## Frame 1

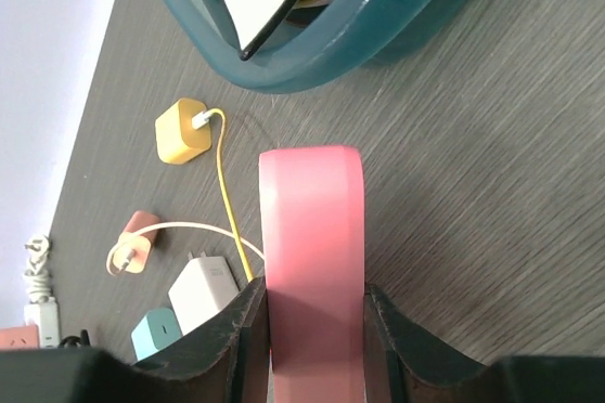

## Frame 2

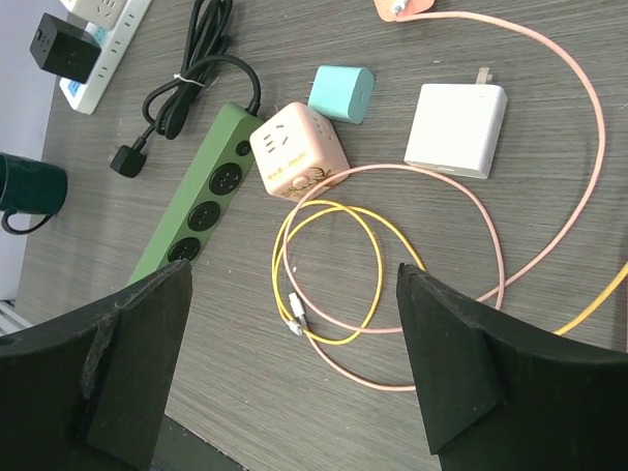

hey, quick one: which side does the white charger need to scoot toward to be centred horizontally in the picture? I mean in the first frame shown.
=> Right.
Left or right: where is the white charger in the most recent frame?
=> Right.
